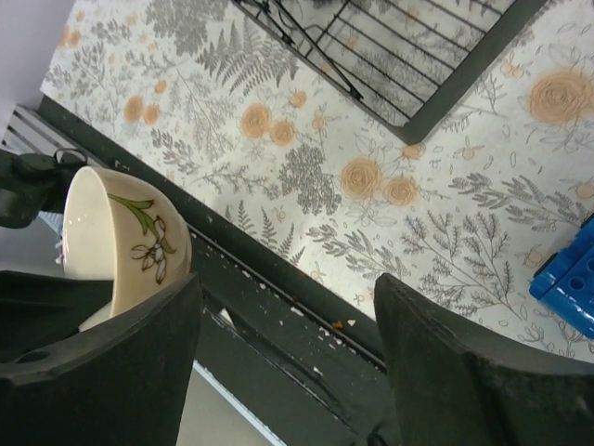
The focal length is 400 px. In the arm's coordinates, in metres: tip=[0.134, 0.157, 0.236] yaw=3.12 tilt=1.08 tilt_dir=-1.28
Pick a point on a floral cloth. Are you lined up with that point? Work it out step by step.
Floral cloth: at (448, 211)
Going straight down, the gripper lands at: (423, 276)
Gap right in the image ~ 0.024 m
Gap up in the image ~ 0.056 m
Image right, in the arm's axes = (cos(yaw), sin(yaw)) = (cos(3.12), sin(3.12)) = (-1.000, 0.022)
Image up, in the arm's axes = (-sin(yaw), cos(yaw)) = (-0.022, -1.000)
Move = gap right * image right + gap up * image up = 0.024 * (-1.000, 0.022) + 0.056 * (-0.022, -1.000) = (-0.025, -0.055) m
Goal = tip + move = (0.134, 0.157) + (-0.025, -0.055) = (0.109, 0.102) m
Distance to move = sqrt((-0.025)**2 + (-0.055)**2) = 0.060 m
Lined up (within 0.02 m)? 0.060 >= 0.02, so no
